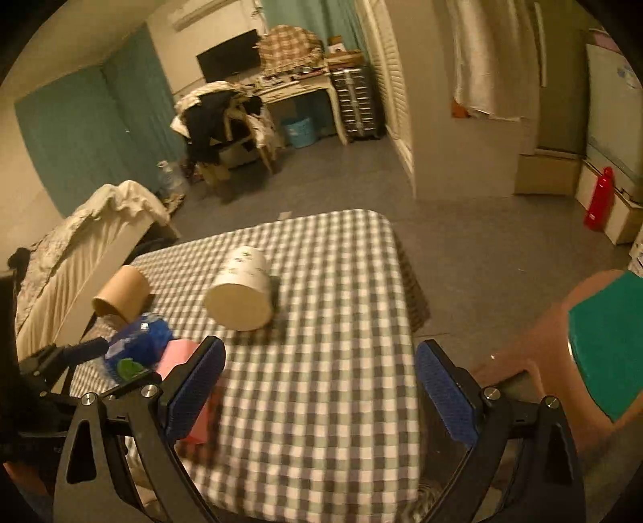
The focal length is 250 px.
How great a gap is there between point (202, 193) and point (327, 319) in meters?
2.42

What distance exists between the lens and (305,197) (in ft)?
4.99

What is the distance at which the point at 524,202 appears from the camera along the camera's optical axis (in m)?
1.00

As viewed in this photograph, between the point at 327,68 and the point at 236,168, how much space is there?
1355 millimetres

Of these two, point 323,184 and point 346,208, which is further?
point 323,184

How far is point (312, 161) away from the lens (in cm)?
193.6

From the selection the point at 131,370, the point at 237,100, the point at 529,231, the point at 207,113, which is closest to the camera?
the point at 131,370

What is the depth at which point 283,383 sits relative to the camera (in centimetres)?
21.3

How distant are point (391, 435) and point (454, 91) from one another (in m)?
1.20

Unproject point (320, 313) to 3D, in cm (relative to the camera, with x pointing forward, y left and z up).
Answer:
(26.0, 0.1, -4.6)

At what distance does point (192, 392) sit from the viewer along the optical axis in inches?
3.03

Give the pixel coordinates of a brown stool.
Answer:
[563,362]

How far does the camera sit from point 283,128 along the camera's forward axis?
228.7cm

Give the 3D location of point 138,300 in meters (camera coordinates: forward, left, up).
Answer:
(0.316, 0.294, -0.049)

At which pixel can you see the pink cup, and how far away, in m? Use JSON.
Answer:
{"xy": [175, 353], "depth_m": 0.204}

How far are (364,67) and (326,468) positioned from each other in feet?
7.77

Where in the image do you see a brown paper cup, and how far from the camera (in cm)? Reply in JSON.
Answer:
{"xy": [121, 296], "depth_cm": 28.4}

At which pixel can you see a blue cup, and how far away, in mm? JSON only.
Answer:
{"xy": [137, 348], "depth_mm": 210}

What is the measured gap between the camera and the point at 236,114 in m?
1.45

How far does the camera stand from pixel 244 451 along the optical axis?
0.556ft

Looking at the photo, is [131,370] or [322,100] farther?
[322,100]
